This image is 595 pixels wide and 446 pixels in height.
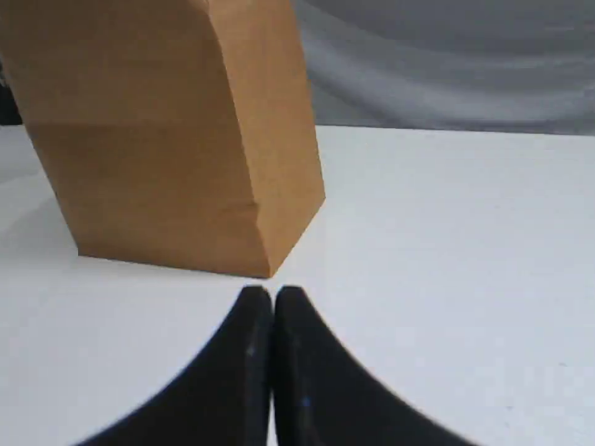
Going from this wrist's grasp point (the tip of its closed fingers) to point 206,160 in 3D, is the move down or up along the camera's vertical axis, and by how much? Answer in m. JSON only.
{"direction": "up", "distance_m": 0.068}

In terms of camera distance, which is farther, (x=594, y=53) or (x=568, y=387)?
(x=594, y=53)

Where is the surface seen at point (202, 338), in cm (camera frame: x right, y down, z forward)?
(-6.7, 8.1, 40.0)

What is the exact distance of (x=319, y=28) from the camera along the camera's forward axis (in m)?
1.106

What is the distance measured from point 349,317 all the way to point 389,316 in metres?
0.027

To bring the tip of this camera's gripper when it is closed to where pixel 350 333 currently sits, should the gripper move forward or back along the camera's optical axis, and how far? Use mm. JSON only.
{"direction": "forward", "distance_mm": 265}

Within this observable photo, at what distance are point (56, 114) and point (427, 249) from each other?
1.017 ft

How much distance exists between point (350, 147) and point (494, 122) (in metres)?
0.586

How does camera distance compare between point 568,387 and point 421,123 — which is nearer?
point 568,387

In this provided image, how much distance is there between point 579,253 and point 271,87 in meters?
0.258

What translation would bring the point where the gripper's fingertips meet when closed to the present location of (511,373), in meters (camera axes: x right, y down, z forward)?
(0.129, 0.065, 0.221)

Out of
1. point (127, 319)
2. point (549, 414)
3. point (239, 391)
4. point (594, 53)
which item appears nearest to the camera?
point (239, 391)

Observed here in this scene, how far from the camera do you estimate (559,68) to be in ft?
3.388

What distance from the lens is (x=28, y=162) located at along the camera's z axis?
732 mm

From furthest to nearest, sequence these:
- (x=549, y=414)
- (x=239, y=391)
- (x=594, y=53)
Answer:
1. (x=594, y=53)
2. (x=549, y=414)
3. (x=239, y=391)

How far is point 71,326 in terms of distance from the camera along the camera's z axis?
0.428 metres

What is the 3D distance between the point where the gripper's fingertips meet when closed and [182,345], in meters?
0.290

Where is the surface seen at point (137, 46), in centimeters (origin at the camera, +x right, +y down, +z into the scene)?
(-10.7, -11.9, 37.2)

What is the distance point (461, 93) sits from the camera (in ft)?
3.608

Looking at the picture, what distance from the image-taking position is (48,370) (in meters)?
0.391

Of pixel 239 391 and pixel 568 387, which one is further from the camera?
pixel 568 387

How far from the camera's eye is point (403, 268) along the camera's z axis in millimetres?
439

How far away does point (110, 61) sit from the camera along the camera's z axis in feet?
1.265

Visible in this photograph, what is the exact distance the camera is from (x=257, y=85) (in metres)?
0.409

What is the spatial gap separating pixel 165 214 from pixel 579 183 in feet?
1.177

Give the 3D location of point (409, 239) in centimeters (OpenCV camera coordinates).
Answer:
(9.2, 1.3, 47.2)

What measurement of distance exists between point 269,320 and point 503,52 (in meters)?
1.068
